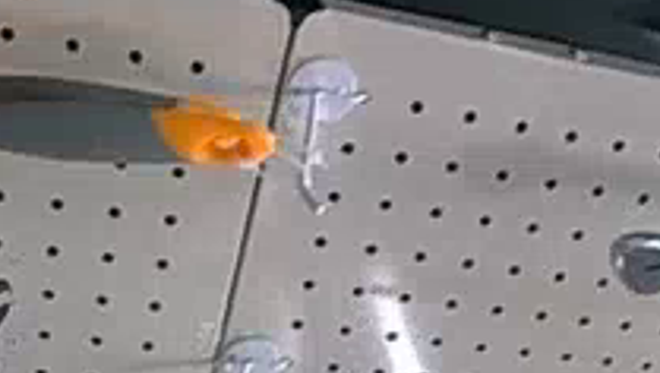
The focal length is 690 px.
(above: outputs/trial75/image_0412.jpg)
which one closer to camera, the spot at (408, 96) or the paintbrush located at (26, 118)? paintbrush located at (26, 118)
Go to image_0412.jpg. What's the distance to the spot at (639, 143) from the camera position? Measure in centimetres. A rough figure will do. 38
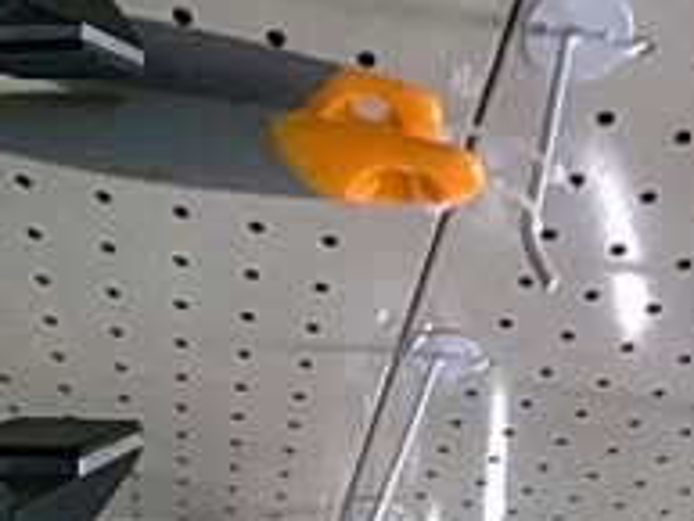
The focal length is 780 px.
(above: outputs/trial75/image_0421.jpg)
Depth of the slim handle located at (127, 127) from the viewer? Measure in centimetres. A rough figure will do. 16
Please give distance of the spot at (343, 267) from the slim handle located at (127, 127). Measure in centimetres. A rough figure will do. 17
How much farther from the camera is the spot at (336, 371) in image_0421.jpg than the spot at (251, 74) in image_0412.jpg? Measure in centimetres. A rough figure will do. 6
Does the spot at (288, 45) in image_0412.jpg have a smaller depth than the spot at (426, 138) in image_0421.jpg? no
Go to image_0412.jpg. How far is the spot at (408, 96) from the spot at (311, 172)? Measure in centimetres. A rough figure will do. 6
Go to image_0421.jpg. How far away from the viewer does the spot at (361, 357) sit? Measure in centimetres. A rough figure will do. 37
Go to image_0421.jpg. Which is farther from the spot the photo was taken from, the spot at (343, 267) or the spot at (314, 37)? spot at (343, 267)
